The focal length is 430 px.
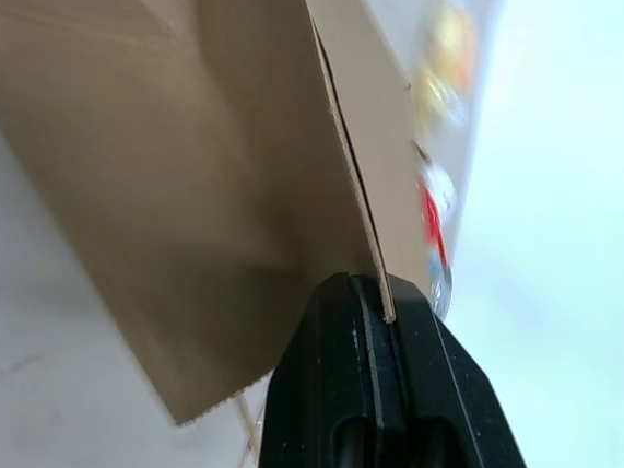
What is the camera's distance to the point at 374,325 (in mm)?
67

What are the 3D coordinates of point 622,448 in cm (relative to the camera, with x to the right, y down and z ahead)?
(36.3, 25.1, 48.7)

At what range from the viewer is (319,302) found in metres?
0.072

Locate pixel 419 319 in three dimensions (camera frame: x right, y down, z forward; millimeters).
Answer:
(17, 14, 69)

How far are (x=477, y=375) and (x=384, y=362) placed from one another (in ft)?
0.046

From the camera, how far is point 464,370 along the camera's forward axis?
63 mm

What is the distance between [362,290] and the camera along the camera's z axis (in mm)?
74

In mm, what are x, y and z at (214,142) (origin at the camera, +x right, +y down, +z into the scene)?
(-29, -28, 133)

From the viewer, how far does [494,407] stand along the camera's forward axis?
0.060 metres

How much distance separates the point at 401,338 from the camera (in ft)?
0.214

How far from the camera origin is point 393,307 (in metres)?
0.069

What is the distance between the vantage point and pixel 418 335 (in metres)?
0.066

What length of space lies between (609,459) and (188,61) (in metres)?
0.612

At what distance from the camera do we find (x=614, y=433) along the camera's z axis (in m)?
0.493
